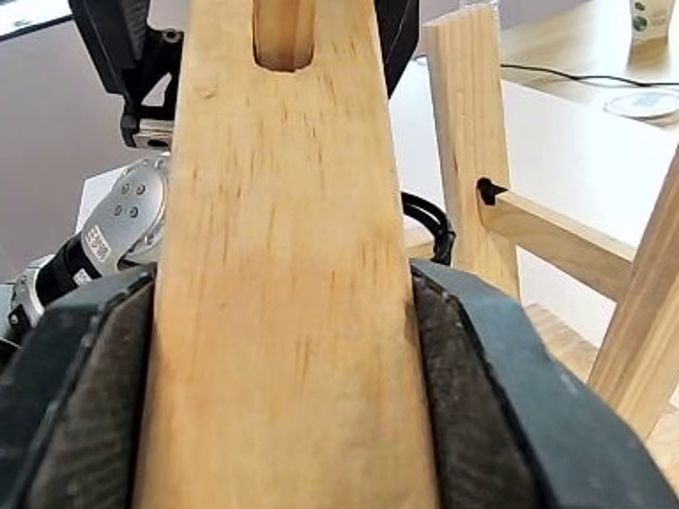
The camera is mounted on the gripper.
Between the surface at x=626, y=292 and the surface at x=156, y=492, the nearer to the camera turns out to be the surface at x=156, y=492.
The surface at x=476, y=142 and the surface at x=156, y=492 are 11.1 in apart.
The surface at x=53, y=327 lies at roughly 2.6 in from the camera.
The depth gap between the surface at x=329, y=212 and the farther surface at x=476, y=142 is 8.7 in.
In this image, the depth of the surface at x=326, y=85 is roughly 4.3 in.
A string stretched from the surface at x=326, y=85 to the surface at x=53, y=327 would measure 2.8 in.
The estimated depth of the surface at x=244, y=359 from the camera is 3.2 in.
